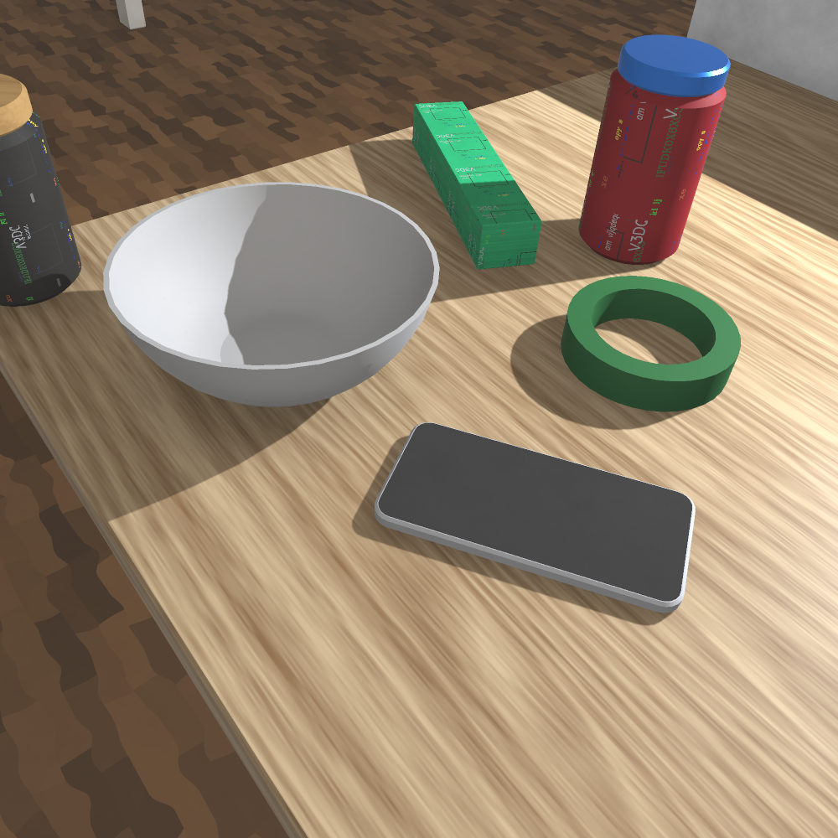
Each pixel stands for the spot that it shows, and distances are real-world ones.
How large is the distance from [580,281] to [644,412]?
0.440 ft

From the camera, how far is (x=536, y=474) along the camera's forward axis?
1.394 ft

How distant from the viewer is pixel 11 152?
1.488 feet

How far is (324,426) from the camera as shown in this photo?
455mm

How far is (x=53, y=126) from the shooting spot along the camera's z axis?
86.08 inches

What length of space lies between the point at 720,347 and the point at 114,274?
352 millimetres

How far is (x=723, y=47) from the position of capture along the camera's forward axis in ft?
2.964

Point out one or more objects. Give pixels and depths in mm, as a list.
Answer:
- jar [652,147]: 522 mm
- box [475,187]: 587 mm

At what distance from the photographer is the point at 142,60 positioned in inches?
100.12

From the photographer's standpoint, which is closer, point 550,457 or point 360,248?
point 550,457

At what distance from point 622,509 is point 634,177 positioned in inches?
9.75

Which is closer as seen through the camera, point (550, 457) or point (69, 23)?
point (550, 457)

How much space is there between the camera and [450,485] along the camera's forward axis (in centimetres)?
41.6

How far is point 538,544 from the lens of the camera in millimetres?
392

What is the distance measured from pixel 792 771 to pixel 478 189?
417 millimetres

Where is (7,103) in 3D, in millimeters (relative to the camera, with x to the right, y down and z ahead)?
(-228, -174, 446)

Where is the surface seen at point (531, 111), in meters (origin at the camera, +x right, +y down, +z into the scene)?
(0.108, -0.294, 0.774)

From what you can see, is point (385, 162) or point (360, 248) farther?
point (385, 162)
